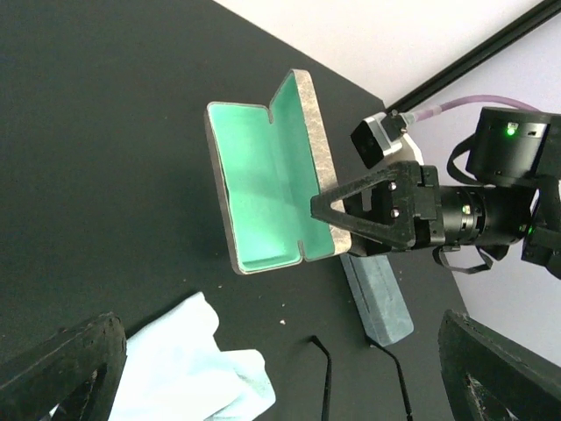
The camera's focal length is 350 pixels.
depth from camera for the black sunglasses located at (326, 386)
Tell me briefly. Roughly 31.6 cm.
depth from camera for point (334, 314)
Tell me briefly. Roughly 41.3 cm.
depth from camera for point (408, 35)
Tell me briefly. Roughly 68.6 cm.
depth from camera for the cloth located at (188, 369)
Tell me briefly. Roughly 26.4 cm.
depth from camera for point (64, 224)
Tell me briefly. Roughly 25.3 cm.
